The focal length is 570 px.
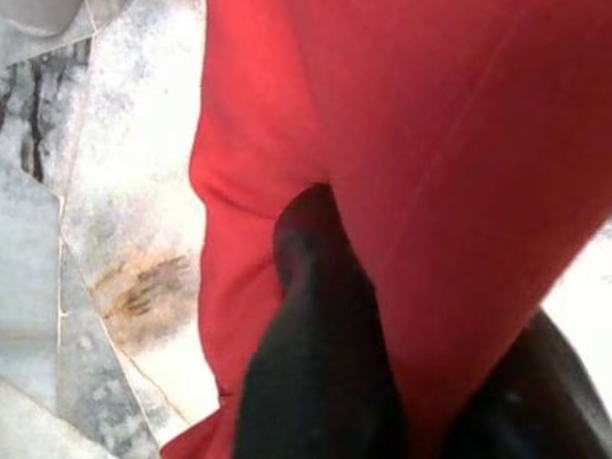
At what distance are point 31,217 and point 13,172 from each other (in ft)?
0.210

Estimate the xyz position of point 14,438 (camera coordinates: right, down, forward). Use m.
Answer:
(-0.417, 0.300, 0.857)

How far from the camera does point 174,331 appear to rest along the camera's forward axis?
75.9 centimetres

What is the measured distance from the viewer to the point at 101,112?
2.351 ft

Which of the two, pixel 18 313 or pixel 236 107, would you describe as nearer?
pixel 236 107

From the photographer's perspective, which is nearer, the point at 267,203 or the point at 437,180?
the point at 437,180

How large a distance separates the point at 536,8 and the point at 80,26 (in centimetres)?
74.3

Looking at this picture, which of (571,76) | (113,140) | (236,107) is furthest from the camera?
(113,140)

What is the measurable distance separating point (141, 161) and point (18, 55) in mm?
209

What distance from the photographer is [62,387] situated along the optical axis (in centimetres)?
81.9

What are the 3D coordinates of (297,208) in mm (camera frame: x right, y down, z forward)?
(-1, -4, 94)

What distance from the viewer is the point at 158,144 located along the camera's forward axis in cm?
70.7

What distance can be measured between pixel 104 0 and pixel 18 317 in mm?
443

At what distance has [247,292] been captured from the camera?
4.66 inches

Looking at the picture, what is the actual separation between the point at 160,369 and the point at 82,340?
117 mm

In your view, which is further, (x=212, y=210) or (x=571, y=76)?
(x=212, y=210)

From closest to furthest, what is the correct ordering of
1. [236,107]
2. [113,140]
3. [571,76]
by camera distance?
[571,76], [236,107], [113,140]

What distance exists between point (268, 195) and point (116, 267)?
27.27 inches

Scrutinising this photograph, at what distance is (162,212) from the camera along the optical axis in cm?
72.5

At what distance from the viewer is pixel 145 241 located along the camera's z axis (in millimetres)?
740

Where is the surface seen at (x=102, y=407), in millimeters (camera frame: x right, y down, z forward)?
(-279, 244, 811)

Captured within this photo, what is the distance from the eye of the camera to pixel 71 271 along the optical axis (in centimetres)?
77.6

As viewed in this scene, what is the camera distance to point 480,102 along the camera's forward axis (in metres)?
0.065
